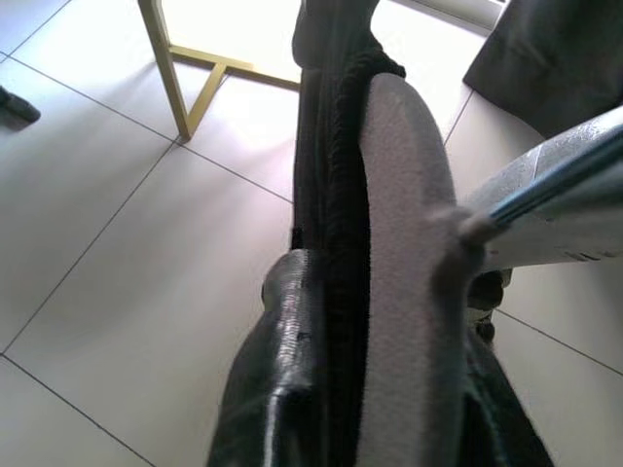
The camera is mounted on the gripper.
which farther the spot at (472, 66) or the spot at (127, 271):
The spot at (472, 66).
depth of the spot at (91, 188):
0.89m.
the spot at (548, 149)/the spot at (64, 89) closer to camera:
The spot at (548, 149).
Euclidean distance the spot at (127, 271) to the spot at (91, 188):
0.22m.
